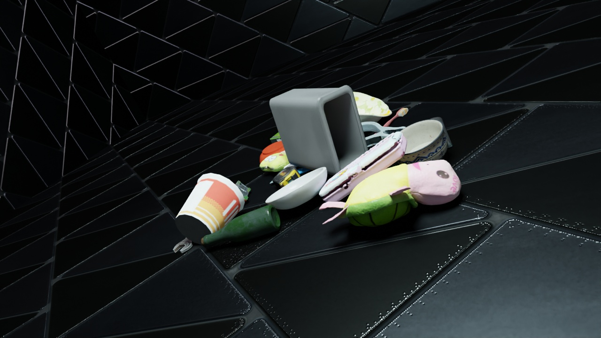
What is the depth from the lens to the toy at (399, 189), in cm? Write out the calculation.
Edges: (322, 224), (459, 177)
Physical size across the line of sight ≈ 24.6 cm
Apparent size = sqrt((459 - 322)^2 + (224 - 177)^2) = 145 px
Focal length ≈ 430 px
Distance from the camera = focal length * physical size / apparent size = 430 * 24.6 / 145 = 73.0 cm
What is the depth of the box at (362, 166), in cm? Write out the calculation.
Edges: (322, 198), (405, 139)
Physical size across the line of sight ≈ 20.1 cm
Apparent size = sqrt((405 - 322)^2 + (198 - 139)^2) = 102 px
Distance from the camera = focal length * physical size / apparent size = 430 * 20.1 / 102 = 84.7 cm
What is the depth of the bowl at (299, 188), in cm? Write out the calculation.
Edges: (265, 203), (327, 169)
Physical size across the line of sight ≈ 15.0 cm
Apparent size = sqrt((327 - 265)^2 + (203 - 169)^2) = 71 px
Distance from the camera = focal length * physical size / apparent size = 430 * 15.0 / 71 = 90.8 cm
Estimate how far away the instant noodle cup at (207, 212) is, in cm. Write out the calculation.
Edges: (229, 178), (191, 241)
Physical size across the line of sight ≈ 16.6 cm
Apparent size = sqrt((229 - 191)^2 + (241 - 178)^2) = 74 px
Distance from the camera = focal length * physical size / apparent size = 430 * 16.6 / 74 = 96.5 cm
